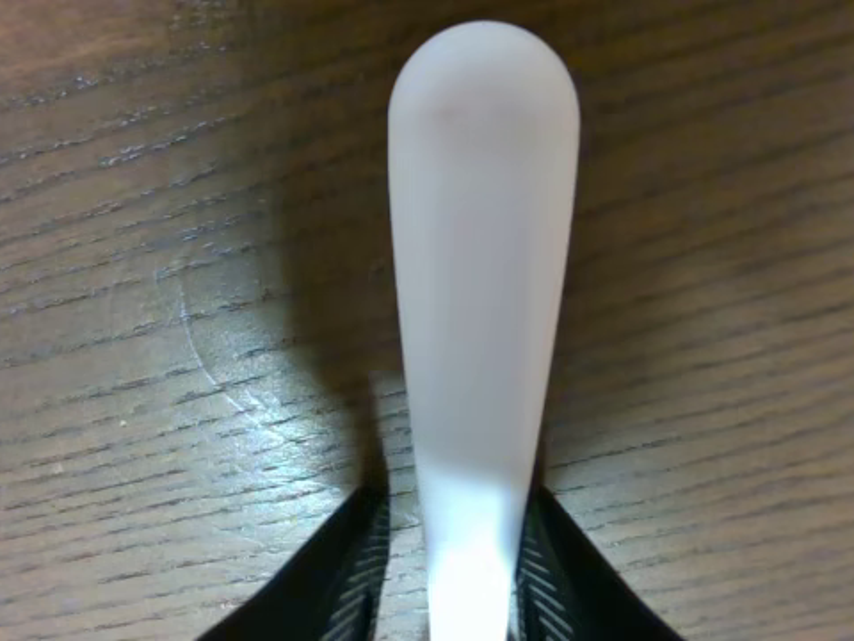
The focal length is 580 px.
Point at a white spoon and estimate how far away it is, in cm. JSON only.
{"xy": [483, 100], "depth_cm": 6.7}
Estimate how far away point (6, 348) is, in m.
0.084
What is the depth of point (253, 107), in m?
0.071
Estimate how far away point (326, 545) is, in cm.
7.5
